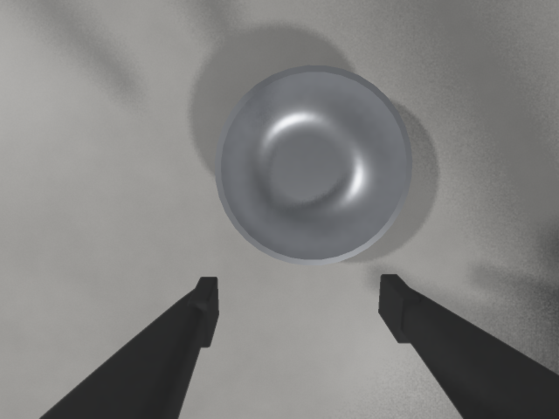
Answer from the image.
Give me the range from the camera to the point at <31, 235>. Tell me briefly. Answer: Roughly 19.1 centimetres from the viewpoint.
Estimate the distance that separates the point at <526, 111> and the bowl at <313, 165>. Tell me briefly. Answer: Roughly 13.1 centimetres in a straight line.
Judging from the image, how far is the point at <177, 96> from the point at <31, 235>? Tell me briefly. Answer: Roughly 11.7 centimetres in a straight line.
